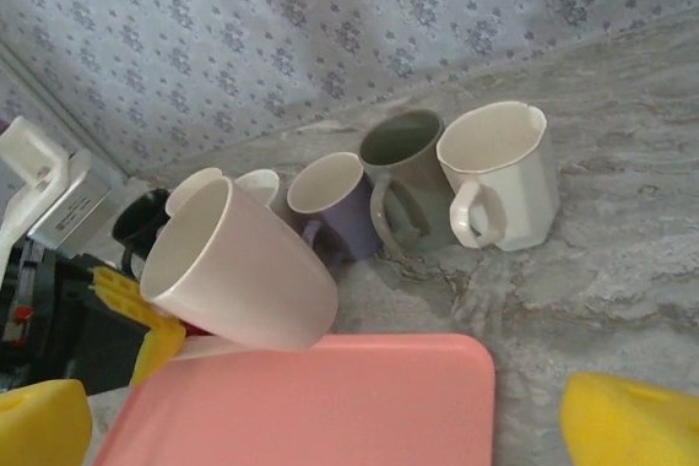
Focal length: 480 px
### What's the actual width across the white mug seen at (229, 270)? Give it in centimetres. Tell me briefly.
7.7 cm

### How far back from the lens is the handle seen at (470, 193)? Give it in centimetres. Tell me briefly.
Approximately 35.3 cm.

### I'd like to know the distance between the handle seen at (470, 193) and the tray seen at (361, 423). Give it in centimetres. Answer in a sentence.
It comes to 19.8 cm.

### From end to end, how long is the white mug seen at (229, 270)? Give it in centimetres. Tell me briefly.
Maybe 10.9 cm.

